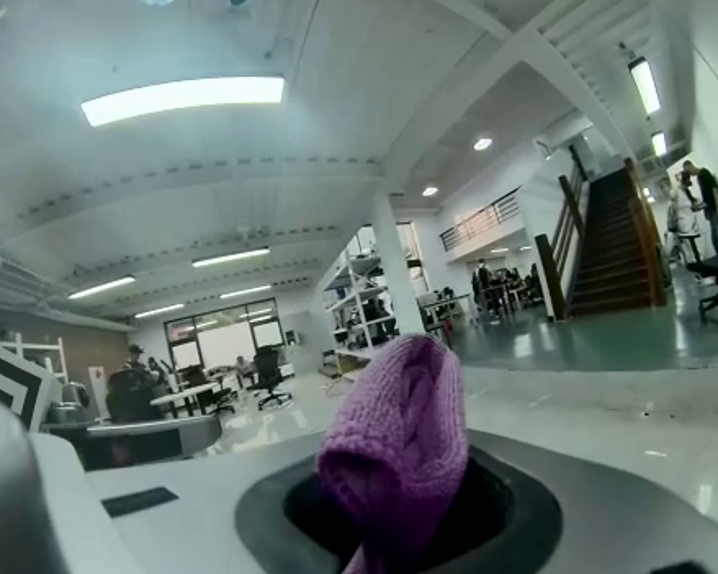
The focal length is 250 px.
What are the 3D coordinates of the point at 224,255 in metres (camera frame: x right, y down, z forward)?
(-2.006, -0.471, 3.594)

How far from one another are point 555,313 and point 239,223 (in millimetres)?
4731

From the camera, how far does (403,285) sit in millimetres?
3040

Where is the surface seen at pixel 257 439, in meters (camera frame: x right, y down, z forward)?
(-1.312, 1.826, 2.711)

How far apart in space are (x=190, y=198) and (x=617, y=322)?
15.979 ft

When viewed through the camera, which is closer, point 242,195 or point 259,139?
point 259,139

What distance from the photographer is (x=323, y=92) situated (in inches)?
69.46

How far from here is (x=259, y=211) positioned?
11.088 feet

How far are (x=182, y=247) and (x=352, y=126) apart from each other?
10.460ft

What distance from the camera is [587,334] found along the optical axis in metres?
1.754

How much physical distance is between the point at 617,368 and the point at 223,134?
3.469 m

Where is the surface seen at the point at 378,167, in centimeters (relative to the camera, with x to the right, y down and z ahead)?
(20.4, -147.4, 290.8)

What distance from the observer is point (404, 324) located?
2969 millimetres

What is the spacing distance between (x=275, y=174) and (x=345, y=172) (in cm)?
77.2

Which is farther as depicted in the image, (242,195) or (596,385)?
(242,195)

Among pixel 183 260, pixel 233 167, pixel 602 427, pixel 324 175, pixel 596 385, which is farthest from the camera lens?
pixel 183 260

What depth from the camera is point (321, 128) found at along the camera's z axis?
7.125ft

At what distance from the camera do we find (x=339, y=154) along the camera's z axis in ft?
8.585

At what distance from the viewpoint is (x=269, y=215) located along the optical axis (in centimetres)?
354.3

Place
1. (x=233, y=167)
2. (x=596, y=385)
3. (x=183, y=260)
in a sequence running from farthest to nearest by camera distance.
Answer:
(x=183, y=260) > (x=233, y=167) > (x=596, y=385)

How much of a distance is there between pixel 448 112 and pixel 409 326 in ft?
7.662

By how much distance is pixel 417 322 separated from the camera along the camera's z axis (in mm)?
2967

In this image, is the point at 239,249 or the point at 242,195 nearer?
the point at 242,195
